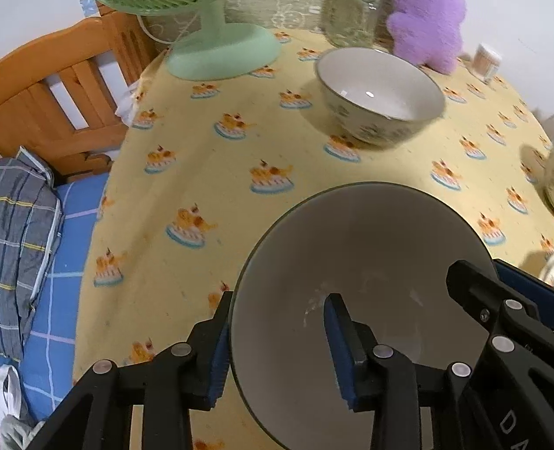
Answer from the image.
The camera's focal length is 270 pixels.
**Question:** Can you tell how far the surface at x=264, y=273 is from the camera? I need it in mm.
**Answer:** ~107mm

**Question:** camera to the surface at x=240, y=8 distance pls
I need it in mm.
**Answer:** ~356mm

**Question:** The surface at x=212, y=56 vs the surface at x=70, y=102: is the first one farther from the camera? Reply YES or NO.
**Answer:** NO

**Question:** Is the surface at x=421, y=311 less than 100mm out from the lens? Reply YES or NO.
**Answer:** NO

